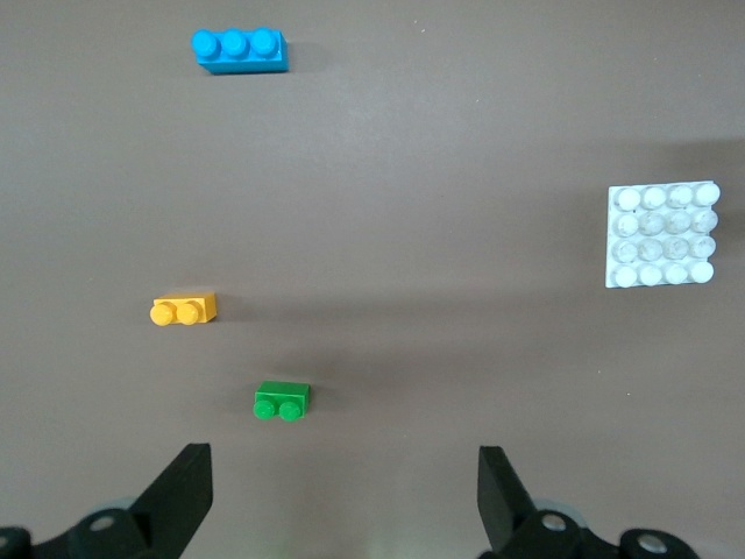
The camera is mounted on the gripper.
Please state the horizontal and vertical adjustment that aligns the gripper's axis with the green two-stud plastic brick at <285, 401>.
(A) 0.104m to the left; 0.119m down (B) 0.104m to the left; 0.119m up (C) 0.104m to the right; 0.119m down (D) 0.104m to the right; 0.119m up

(A) 0.104m to the left; 0.119m down

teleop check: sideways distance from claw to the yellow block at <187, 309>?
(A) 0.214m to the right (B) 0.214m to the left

(B) 0.214m to the left

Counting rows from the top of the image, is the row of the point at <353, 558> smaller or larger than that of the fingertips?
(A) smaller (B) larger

(B) larger

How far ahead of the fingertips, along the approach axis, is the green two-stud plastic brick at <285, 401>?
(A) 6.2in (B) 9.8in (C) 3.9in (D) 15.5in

(D) 15.5in

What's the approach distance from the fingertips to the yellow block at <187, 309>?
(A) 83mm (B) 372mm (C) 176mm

(B) 372mm

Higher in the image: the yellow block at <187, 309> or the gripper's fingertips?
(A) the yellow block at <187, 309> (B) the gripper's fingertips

(A) the yellow block at <187, 309>

